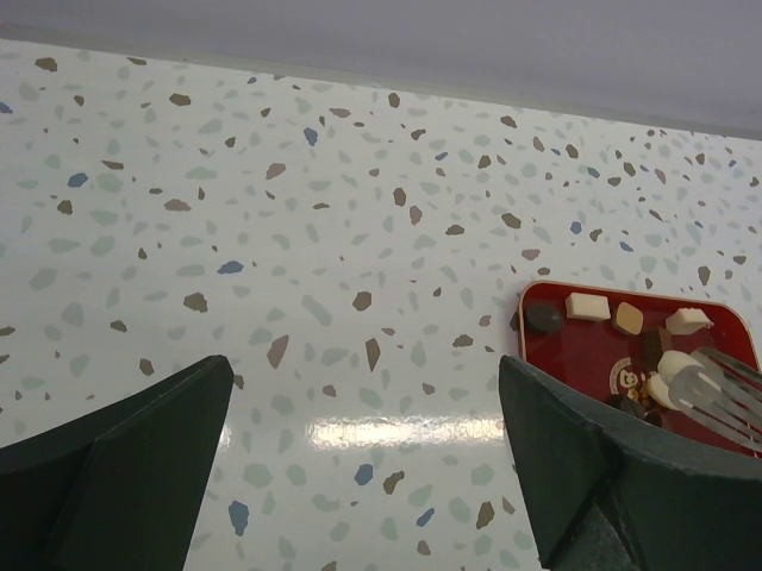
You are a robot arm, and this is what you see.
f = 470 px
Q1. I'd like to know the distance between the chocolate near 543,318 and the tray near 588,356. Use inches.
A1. 2.3 in

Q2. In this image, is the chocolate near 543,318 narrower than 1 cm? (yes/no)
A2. no

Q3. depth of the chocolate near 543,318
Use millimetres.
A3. 396 mm

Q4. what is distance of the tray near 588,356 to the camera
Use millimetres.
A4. 411 mm

